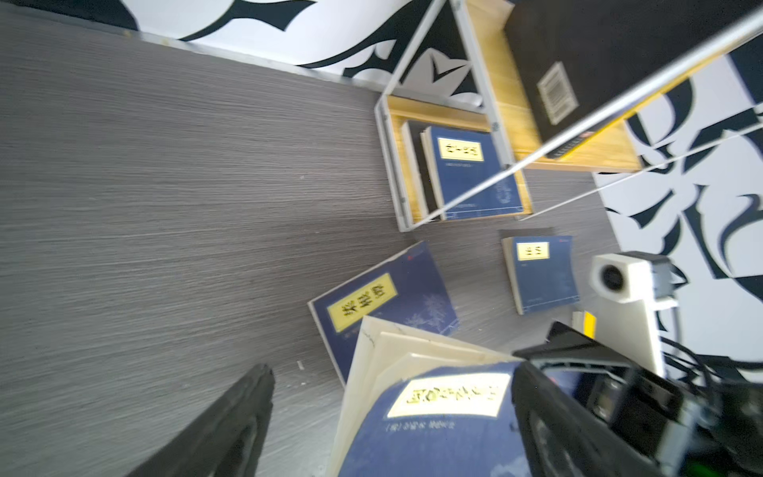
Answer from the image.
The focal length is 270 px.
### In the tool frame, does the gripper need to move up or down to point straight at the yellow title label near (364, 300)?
down

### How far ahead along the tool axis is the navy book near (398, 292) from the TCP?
226 mm

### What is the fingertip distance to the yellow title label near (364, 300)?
247 mm

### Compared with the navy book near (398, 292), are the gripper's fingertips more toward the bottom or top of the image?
bottom

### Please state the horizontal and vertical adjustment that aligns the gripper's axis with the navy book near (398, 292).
right by 14 mm, down by 147 mm

